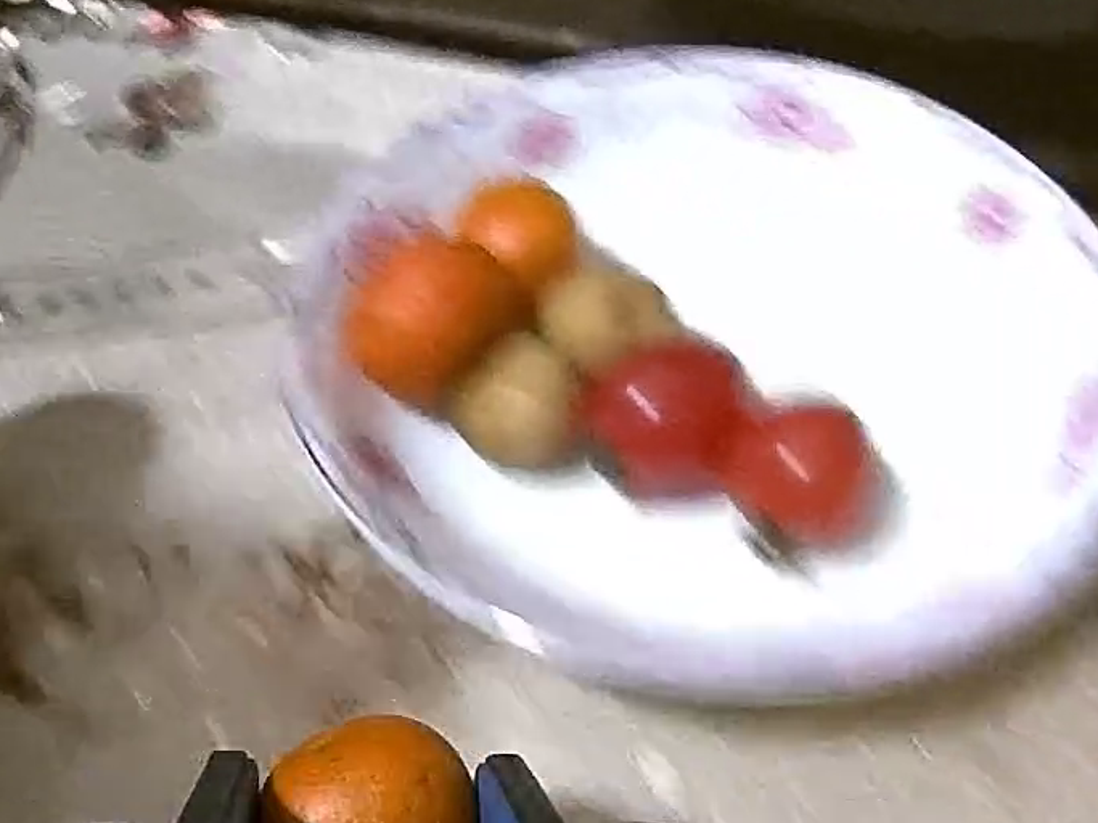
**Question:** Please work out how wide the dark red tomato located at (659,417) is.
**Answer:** 28 mm

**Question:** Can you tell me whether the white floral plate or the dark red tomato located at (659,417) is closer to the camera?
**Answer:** the dark red tomato

